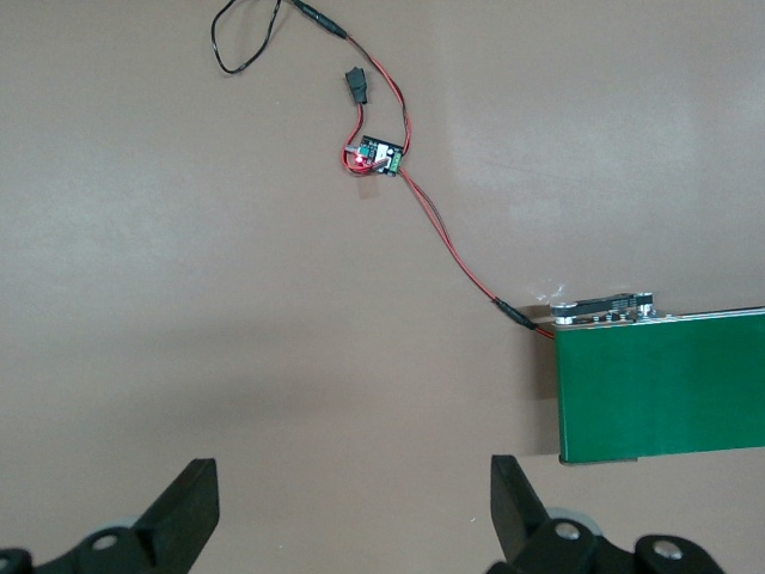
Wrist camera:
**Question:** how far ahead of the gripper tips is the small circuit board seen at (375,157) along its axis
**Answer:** approx. 38.3 cm

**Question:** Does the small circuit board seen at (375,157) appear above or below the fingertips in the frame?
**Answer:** above

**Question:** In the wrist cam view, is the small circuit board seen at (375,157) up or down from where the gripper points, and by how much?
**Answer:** up: 18.4 cm

